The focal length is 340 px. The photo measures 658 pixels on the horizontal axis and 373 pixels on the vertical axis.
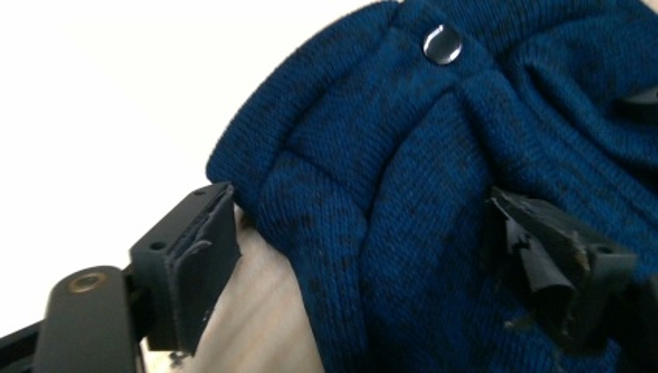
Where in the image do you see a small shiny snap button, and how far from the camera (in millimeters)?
[443,44], 104 millimeters

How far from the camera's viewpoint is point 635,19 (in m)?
0.120

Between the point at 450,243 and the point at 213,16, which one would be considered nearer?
the point at 450,243

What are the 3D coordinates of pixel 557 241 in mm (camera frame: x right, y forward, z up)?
(46, 67, -11)

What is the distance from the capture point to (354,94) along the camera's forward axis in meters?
0.095

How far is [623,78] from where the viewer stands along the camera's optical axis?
0.103 metres

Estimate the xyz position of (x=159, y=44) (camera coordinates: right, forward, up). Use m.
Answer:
(-0.065, 0.129, 0.055)

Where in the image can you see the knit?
(435, 195)

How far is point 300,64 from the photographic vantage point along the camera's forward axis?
0.095 metres

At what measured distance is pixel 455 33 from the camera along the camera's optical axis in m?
0.104

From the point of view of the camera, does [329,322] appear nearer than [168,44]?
Yes

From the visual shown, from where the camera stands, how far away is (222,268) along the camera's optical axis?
0.276ft

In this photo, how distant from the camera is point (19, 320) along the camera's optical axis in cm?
9.1

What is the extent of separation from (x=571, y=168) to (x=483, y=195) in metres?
0.026

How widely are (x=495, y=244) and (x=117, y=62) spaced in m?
0.142

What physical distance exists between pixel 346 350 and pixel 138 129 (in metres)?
0.100

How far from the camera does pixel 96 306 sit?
0.055 metres

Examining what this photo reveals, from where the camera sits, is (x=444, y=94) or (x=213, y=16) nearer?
(x=444, y=94)

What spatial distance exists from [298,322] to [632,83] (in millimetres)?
126
